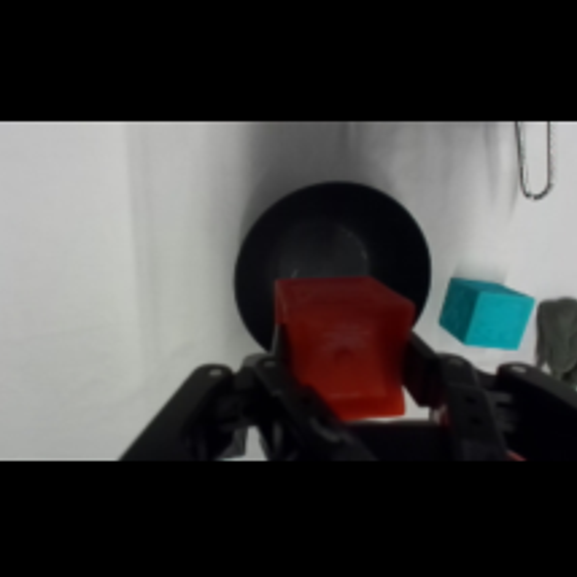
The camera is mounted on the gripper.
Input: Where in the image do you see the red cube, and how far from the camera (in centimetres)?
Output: (x=341, y=343), 14 centimetres
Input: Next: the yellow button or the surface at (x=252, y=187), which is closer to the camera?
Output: Not found.
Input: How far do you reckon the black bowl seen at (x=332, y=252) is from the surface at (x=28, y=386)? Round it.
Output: 38 centimetres.
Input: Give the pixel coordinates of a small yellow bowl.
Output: No small yellow bowl in view.
